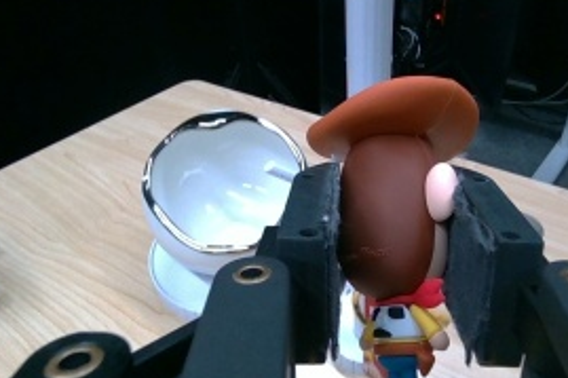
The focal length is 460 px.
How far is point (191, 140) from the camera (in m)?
0.368
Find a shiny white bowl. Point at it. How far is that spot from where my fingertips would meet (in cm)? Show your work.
Where the fingertips would meet: pixel (388, 214), depth ≈ 11.2 cm
Shiny white bowl: pixel (222, 165), depth ≈ 40.7 cm
Forward = object depth − fingertip depth = 40.7 − 11.2 = 29.5 cm
Right of the fingertips ≈ -12.3 cm
Down from the fingertips ≈ -2.6 cm
Total distance = √(forward² + right² + down²) = √(29.5² + (-12.3)² + (-2.6)²) = 32.1 cm
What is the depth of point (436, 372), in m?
0.321
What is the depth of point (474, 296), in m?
0.081
